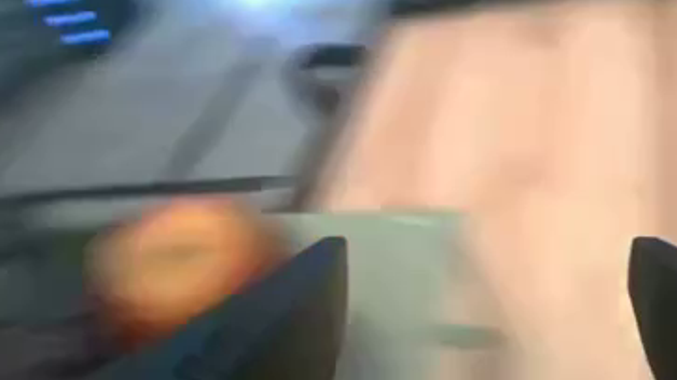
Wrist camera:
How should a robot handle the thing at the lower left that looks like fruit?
Gently, to avoid bruising it.
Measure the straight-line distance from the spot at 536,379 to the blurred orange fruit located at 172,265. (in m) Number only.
0.266
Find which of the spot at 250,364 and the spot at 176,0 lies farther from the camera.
spot at 176,0
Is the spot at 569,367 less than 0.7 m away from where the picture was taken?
Yes
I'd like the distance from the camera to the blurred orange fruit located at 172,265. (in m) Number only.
0.232
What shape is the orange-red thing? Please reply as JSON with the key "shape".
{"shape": "round"}
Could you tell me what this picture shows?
It is a very blurry view between dark gripper fingers, with a round orange-red object that looks like fruit, a pale greenish surface, a light wood-toned surface and a grey area behind.
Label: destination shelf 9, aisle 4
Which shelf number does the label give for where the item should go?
Shelf 9
